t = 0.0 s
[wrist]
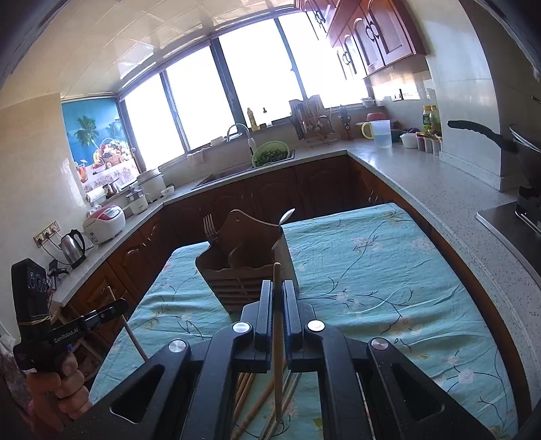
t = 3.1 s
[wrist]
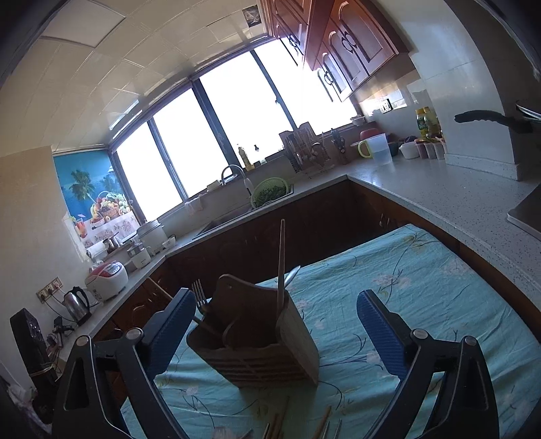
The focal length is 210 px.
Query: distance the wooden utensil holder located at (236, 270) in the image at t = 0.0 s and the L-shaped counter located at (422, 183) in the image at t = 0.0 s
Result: 0.51 metres
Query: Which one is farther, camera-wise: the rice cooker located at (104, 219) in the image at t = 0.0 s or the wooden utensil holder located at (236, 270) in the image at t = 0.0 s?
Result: The rice cooker
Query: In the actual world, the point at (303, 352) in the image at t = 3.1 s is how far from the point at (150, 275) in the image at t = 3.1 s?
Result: 1.19 metres
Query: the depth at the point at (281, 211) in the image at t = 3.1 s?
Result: 1.12 metres
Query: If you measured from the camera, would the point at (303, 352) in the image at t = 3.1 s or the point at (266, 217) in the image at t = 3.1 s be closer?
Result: The point at (303, 352) in the image at t = 3.1 s
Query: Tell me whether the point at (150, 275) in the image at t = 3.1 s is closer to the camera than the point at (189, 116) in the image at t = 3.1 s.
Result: Yes
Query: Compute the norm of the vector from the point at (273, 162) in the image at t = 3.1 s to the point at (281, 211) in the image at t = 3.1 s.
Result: 0.62 metres
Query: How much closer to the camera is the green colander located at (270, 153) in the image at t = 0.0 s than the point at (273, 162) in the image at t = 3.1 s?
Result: 0.21 metres
